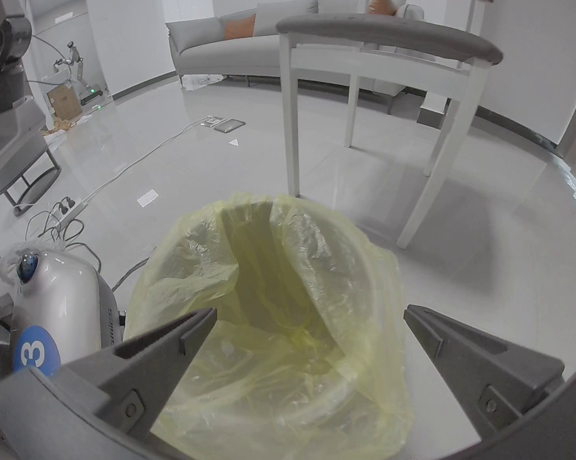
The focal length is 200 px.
Please report the distance between the lens and pixel x=350, y=126. 27.5 in
Find the distance between pixel x=350, y=126 and pixel x=381, y=295. 28.5 in
which is nearer, pixel x=386, y=109 or pixel x=380, y=194 pixel x=380, y=194
Kindly provide the distance between pixel x=152, y=260 and pixel x=256, y=201. 5.3 in
